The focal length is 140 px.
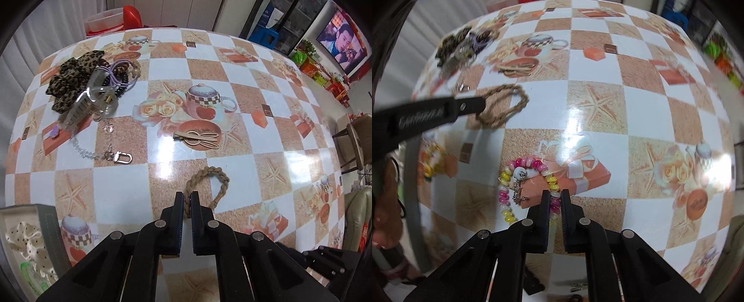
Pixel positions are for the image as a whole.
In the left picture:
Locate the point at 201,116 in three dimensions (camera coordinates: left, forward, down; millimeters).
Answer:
(-19, 183, -56)

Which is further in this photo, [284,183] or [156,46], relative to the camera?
[156,46]

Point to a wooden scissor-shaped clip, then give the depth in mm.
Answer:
(200, 138), 169 mm

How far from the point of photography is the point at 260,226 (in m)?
0.152

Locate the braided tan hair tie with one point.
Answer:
(209, 183)

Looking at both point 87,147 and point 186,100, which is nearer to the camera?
point 87,147

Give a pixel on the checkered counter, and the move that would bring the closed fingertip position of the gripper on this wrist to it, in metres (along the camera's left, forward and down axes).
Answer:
(244, 166), offset (-0.073, 0.041, -0.025)

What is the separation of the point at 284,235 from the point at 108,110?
1.001 ft

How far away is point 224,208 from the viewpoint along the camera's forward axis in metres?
0.152

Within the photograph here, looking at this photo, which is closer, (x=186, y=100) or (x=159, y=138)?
(x=159, y=138)

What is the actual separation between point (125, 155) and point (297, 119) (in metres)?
0.315

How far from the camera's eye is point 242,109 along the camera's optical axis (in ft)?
0.653

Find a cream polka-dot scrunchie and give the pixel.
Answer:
(25, 244)

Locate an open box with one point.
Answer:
[50, 232]

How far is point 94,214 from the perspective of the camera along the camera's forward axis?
127 mm

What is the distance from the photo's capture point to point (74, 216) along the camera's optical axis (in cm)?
12.1

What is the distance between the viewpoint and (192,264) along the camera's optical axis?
0.128 meters

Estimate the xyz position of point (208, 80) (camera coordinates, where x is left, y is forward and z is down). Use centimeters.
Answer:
(-3.3, 20.6, -12.7)

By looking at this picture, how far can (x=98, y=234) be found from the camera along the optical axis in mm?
121

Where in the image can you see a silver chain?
[84, 153]

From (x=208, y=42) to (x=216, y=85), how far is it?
155 mm

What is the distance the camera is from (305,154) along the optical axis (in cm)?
20.1

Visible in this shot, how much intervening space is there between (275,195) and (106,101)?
0.253m
